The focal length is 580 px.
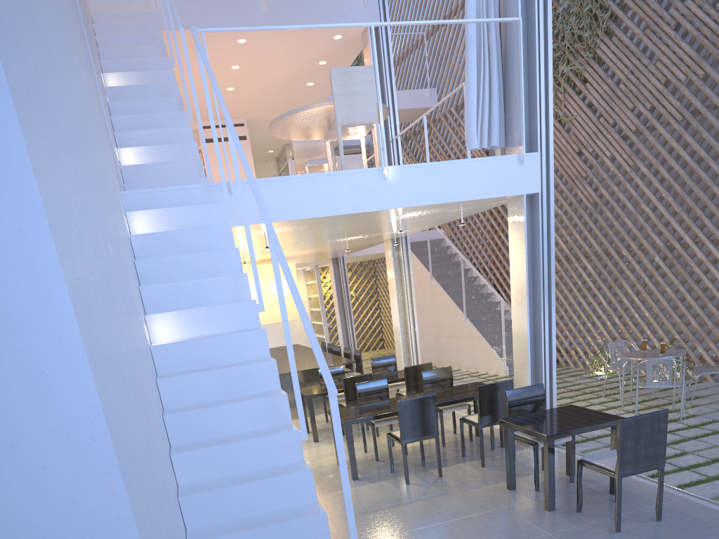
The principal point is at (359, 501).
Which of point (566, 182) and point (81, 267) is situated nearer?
point (81, 267)

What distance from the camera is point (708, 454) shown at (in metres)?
2.67

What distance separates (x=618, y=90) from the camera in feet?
13.3

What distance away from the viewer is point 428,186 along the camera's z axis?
253 cm

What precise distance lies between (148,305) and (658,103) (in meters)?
3.82

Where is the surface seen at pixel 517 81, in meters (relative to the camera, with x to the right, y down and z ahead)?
(0.69, -1.84, 2.53)

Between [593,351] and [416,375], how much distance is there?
2125 mm

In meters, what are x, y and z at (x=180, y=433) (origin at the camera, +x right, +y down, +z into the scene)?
(-0.52, -0.20, 1.68)

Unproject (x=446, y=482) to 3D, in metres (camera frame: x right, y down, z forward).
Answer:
(0.42, -0.09, 2.78)

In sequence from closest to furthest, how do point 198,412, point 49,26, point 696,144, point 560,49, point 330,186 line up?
1. point 49,26
2. point 198,412
3. point 330,186
4. point 696,144
5. point 560,49

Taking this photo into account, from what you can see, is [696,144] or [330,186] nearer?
[330,186]

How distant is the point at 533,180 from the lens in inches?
105

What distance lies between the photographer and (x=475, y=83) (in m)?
2.55

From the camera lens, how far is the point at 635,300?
14.4 feet

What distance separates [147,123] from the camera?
2.85 metres

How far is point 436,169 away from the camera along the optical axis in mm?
2518

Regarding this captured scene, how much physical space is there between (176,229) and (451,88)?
16.5 feet

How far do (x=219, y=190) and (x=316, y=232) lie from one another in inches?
34.3

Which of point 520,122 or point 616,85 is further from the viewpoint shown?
point 616,85

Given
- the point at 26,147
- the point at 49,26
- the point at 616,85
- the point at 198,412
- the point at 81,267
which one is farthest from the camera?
the point at 616,85

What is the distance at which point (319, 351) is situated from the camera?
49.9 inches

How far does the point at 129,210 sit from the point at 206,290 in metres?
0.59

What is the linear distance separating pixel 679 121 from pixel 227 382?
3.77m
